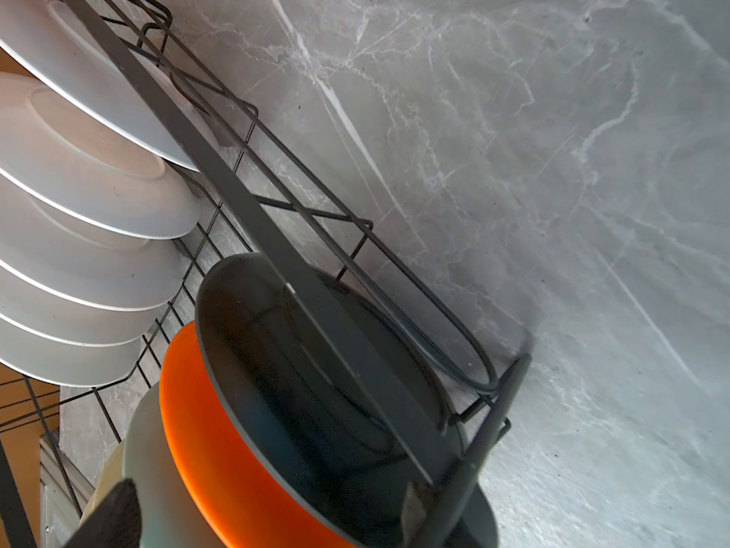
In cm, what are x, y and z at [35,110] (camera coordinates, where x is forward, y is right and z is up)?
(21.7, -20.7, 9.8)

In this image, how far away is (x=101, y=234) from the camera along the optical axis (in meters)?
0.25

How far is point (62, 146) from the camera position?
21.5 cm

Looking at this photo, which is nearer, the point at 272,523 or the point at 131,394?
the point at 272,523

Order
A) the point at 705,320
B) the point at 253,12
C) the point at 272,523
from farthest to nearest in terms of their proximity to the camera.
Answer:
the point at 253,12 > the point at 705,320 > the point at 272,523

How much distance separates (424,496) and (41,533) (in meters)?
0.83

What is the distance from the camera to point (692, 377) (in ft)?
0.68

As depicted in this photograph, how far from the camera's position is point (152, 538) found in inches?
6.02

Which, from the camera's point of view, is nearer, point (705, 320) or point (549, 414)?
point (705, 320)

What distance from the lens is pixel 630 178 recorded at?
21.0 cm

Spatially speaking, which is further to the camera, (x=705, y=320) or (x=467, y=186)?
(x=467, y=186)

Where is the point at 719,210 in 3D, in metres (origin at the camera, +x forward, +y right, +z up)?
(0.199, 0.139, 0.024)

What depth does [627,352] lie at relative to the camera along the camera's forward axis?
216 mm

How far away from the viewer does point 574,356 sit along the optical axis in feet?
0.74

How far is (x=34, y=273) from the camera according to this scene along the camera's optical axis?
8.18 inches

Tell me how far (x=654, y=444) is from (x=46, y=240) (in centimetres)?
34.0

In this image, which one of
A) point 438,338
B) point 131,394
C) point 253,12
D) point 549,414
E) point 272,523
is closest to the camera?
point 272,523

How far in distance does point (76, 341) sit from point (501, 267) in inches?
10.73

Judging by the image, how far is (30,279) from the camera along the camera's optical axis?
205mm

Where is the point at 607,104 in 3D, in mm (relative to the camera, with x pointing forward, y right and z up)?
(212, 106, 72)

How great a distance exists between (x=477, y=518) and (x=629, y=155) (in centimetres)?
17.3

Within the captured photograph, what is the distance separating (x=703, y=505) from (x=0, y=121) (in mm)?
393

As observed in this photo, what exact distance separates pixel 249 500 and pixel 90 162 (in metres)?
0.21
